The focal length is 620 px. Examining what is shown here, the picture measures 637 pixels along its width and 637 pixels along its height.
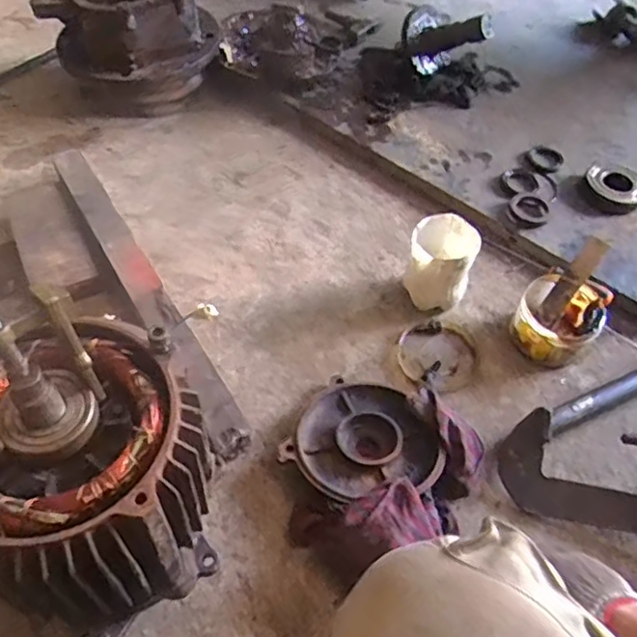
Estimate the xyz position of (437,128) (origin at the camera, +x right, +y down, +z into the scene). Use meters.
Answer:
(0.227, -0.362, 1.177)

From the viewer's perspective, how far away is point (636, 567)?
2.414ft

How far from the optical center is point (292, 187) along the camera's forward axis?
1095 millimetres

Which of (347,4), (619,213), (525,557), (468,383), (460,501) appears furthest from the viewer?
(347,4)

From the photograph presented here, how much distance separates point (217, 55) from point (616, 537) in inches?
41.57

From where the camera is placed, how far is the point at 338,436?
761mm

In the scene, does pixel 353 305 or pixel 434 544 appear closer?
pixel 434 544

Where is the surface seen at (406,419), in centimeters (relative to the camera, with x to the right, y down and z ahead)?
(11.1, 12.7, 77.7)

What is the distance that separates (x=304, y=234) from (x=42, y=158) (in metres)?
0.50

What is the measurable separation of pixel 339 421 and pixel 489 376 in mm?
240

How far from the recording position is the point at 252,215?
1051 mm

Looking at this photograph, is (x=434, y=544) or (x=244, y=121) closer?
(x=434, y=544)

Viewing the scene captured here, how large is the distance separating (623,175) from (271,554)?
2.815ft

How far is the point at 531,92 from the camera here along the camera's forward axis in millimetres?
1188

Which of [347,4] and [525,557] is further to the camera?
[347,4]

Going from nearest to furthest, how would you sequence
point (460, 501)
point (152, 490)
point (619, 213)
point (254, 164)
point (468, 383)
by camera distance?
point (152, 490) → point (460, 501) → point (468, 383) → point (619, 213) → point (254, 164)

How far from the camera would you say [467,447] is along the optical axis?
2.500 ft

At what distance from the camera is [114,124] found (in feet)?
3.88

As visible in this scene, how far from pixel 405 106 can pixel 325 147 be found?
193 millimetres

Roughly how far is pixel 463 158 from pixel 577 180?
0.667 feet

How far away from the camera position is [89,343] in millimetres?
517

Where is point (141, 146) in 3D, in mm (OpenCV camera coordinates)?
(-332, -323, 1160)

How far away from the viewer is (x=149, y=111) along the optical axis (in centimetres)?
117.4
